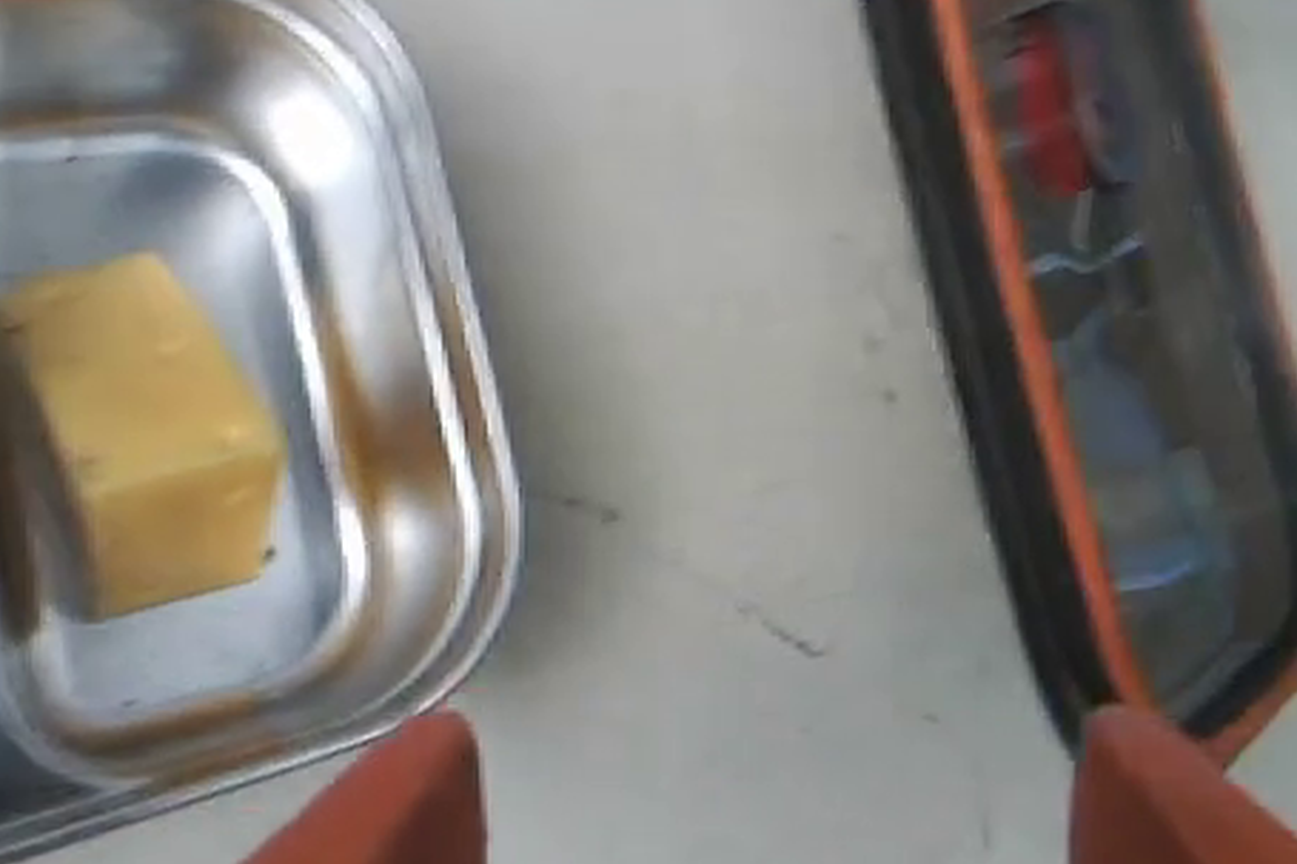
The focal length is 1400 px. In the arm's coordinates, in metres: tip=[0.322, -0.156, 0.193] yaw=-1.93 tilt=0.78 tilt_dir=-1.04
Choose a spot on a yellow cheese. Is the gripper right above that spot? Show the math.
Yellow cheese: pixel (161, 437)
Spot straight below the gripper: (244, 786)
Offset right in the picture ≈ -0.028 m
Offset up in the picture ≈ 0.062 m
Picture right, in the arm's axes = (cos(yaw), sin(yaw)) = (cos(-1.93), sin(-1.93)) = (-0.352, -0.936)
Picture up, in the arm's axes = (-sin(yaw), cos(yaw)) = (0.936, -0.352)
Move = offset right × picture right + offset up × picture up = -0.028 × (-0.352, -0.936) + 0.062 × (0.936, -0.352) = (0.068, 0.004) m
New position = tip + move = (0.322, -0.156) + (0.068, 0.004) = (0.390, -0.152) m
Length of the move = √(0.068² + 0.004²) = 0.068 m
Lined up (within 0.02 m)? 0.068 ≥ 0.02, so no
